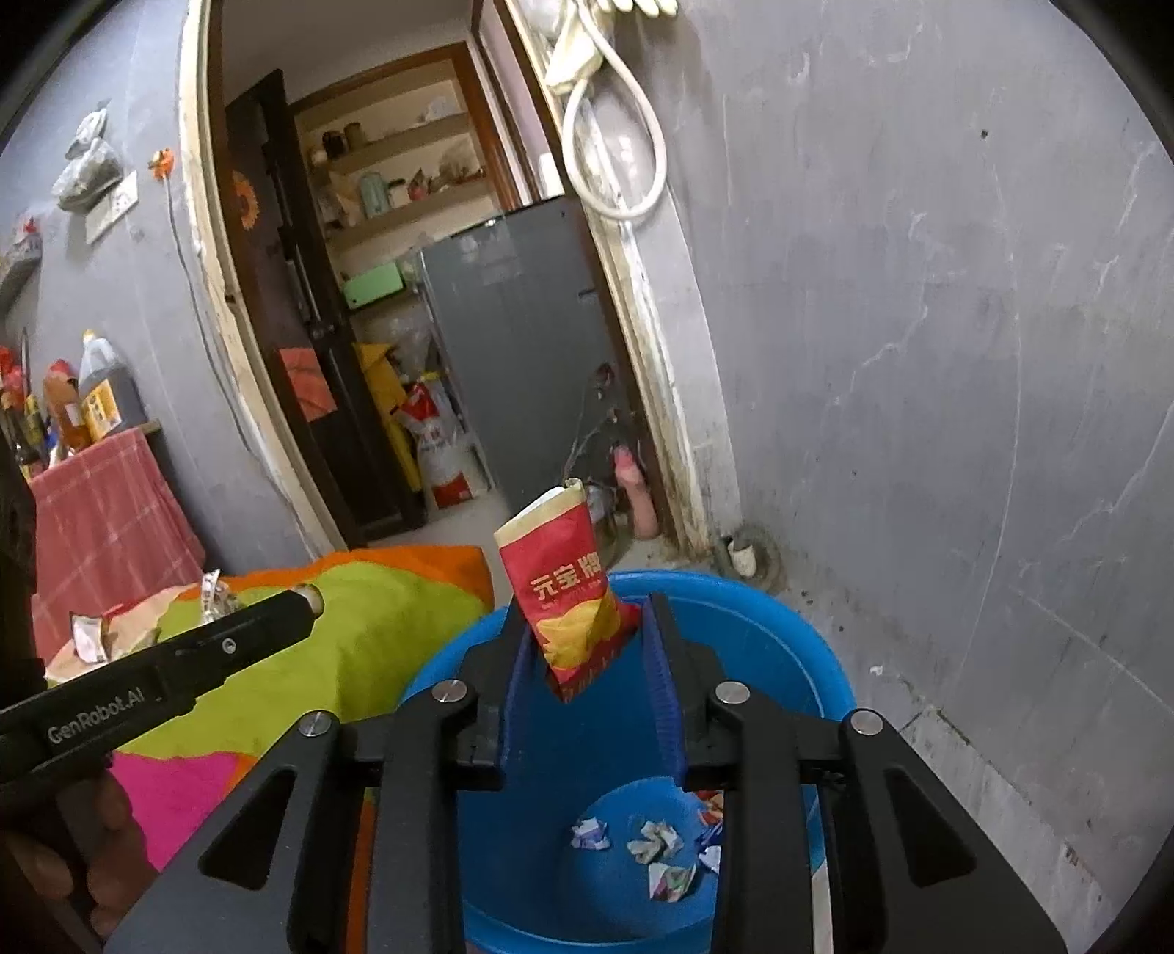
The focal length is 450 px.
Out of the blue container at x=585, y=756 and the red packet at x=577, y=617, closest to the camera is the red packet.
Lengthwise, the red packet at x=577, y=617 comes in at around 4 cm.
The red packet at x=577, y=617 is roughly 2 cm across.
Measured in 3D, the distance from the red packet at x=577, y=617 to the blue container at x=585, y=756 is 35 cm.
